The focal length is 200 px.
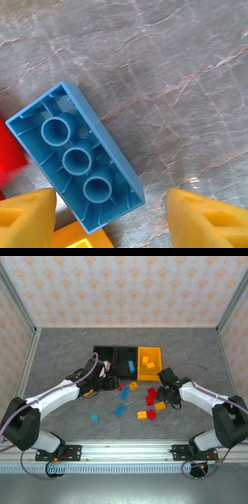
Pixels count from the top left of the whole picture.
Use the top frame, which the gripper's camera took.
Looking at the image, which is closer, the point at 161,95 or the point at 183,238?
the point at 183,238

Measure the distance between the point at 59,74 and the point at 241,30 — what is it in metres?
0.092

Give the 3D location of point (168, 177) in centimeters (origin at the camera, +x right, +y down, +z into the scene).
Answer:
(2.4, 2.9, 11.3)

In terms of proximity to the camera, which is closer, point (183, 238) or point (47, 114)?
point (183, 238)

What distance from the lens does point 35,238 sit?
0.068 m

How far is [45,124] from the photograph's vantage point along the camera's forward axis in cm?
8.6

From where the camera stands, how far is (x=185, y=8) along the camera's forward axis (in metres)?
0.097

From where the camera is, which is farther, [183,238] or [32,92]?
[32,92]

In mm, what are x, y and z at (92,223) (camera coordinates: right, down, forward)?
(-15, 47, 94)

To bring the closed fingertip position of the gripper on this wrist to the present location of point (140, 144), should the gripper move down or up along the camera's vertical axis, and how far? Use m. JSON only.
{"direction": "up", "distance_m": 0.023}

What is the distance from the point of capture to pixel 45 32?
9.9 centimetres

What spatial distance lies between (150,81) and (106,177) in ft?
0.170

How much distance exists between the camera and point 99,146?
9.8 cm

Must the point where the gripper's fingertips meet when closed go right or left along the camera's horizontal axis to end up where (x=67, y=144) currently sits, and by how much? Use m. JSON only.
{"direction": "left", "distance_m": 0.022}

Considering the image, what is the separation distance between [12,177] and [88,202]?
46mm

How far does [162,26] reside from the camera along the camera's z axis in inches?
3.88

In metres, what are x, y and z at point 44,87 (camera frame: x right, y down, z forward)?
(-0.042, -0.020, 0.104)

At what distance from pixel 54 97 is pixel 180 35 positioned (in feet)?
0.221

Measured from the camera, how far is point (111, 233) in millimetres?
120

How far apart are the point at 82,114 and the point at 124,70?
0.034 meters

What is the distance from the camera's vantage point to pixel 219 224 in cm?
7.5

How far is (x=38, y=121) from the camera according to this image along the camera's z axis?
9.8 cm

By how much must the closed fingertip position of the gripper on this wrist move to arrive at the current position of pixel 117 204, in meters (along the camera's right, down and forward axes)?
(0.002, 0.004, 0.004)

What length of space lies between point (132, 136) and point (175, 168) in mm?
30

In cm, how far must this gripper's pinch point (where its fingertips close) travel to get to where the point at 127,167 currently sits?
1.6
